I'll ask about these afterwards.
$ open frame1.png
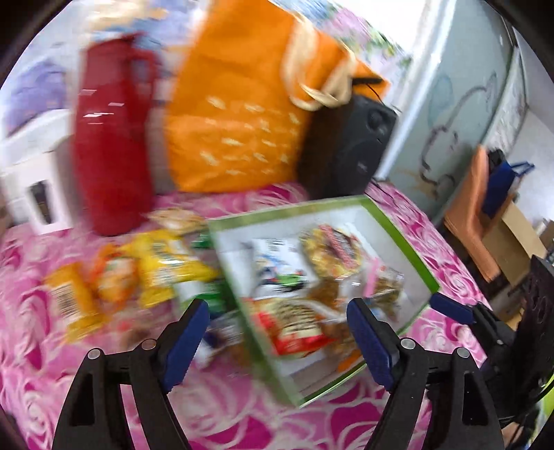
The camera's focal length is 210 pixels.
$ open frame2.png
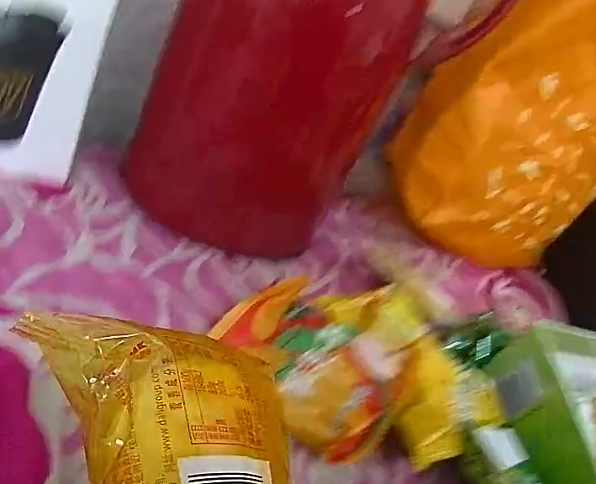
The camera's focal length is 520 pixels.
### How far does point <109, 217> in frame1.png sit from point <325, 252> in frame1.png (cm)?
33.0cm

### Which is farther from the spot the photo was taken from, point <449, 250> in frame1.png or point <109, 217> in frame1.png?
point <449, 250> in frame1.png

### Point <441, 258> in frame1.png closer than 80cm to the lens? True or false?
true

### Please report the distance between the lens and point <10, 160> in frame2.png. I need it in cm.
26.2cm

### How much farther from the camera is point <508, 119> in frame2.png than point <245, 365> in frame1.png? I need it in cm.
12.6cm

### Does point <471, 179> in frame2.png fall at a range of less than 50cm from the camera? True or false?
true

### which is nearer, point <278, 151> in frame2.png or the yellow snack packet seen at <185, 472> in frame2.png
the yellow snack packet seen at <185, 472> in frame2.png

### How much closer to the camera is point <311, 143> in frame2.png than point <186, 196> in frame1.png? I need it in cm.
5.4cm

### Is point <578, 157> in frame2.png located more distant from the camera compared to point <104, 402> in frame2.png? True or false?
true

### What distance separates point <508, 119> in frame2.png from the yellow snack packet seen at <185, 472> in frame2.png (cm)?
31.4cm

